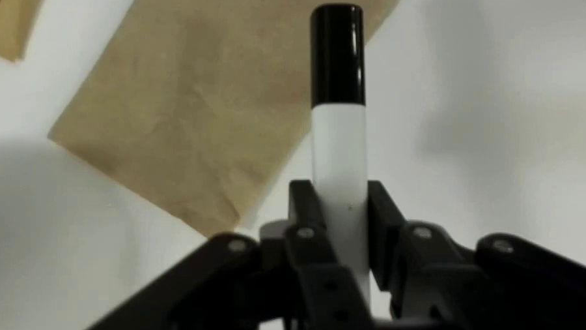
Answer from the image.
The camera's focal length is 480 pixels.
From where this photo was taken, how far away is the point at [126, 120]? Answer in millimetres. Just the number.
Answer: 228
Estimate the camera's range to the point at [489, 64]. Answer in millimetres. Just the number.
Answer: 245
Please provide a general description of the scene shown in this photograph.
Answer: A dark mechanical gripper holds a marker-like object above a whitish surface. A flat brown sheet lies on that surface, and part of another brownish item is visible in the upper left corner.
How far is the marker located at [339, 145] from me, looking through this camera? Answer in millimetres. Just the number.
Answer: 153
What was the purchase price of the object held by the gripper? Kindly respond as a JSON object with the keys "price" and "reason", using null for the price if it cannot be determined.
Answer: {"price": null, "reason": "The purchase price cannot be determined from the photograph."}
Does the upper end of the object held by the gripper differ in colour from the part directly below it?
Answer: Yes, it does.
